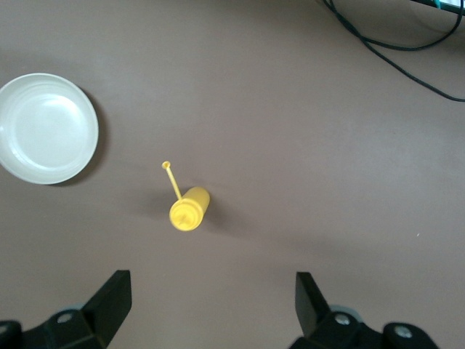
- If the hand keeps moving straight where it points, how far until the fingertips are level with the yellow plastic squeeze bottle?
- 0.230 m
- How far do I shift left or right to line up with the yellow plastic squeeze bottle?
- Left 0.052 m
